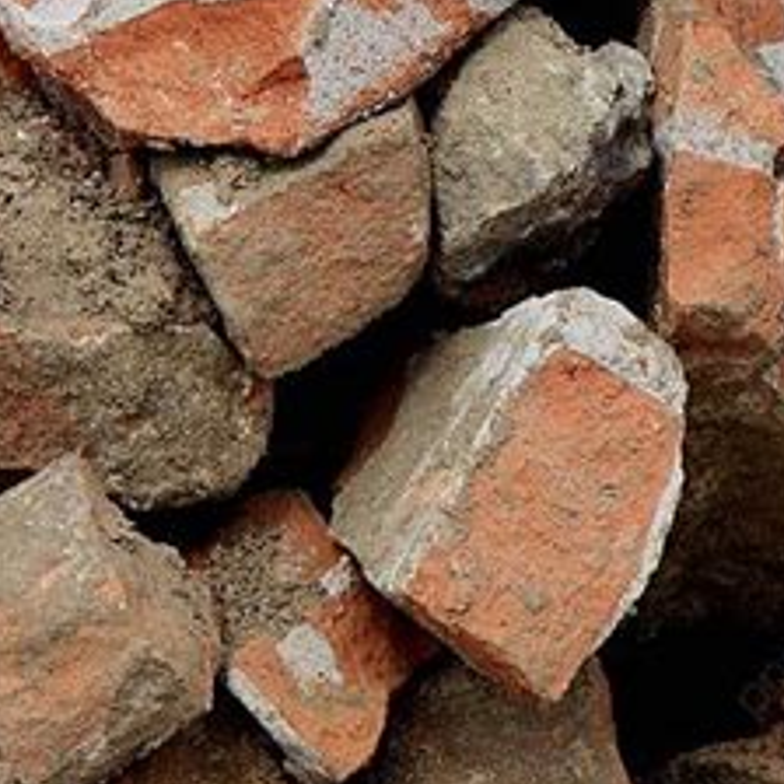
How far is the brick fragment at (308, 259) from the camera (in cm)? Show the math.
Endpoints: (174, 233), (431, 176)
Real size ~ 27.1 cm
Size in the image = sqrt((431 - 174)**2 + (233 - 176)**2) = 263 px
Focal length ~ 3070 px
Distance from the camera = focal length * real size / size in the image = 3070 * 27.1 / 263 = 316.3 cm
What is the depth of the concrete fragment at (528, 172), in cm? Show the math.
Endpoints: (534, 8), (534, 267)
Real size ~ 27.0 cm
Size in the image = 267 - 8 = 259 px
Distance from the camera = focal length * real size / size in the image = 3070 * 27.0 / 259 = 320.0 cm
